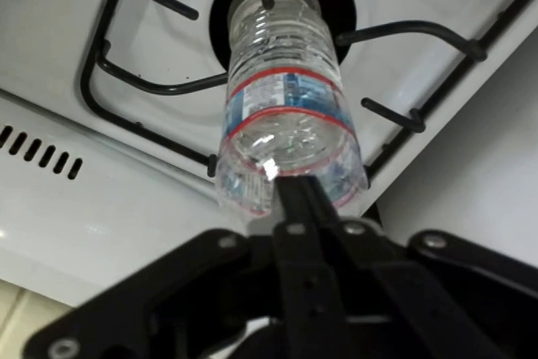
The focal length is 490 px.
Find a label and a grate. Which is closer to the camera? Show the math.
Label: pixel (285, 89), depth ≈ 21.0 cm
Grate: pixel (24, 146), depth ≈ 34.5 cm
Depths: 21.0 < 34.5
Closer to the camera: label
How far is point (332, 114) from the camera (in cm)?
19.8
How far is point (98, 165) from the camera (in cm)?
36.2
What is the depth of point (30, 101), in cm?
36.8
